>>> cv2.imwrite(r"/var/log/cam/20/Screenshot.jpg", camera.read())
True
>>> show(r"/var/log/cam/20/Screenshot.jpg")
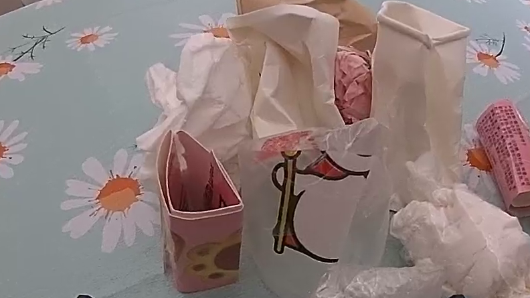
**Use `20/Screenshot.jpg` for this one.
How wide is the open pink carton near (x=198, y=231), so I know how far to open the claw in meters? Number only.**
0.026

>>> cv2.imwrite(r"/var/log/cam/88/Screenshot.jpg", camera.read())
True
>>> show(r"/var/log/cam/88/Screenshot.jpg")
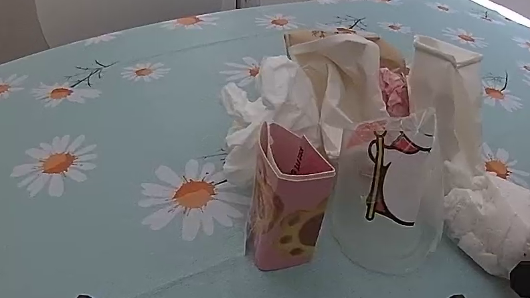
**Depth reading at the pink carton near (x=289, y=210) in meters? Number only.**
0.166

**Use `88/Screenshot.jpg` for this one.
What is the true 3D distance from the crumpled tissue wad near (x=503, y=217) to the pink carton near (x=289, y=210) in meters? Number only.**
0.107

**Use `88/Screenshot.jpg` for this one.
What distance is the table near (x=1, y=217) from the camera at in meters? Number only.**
0.206

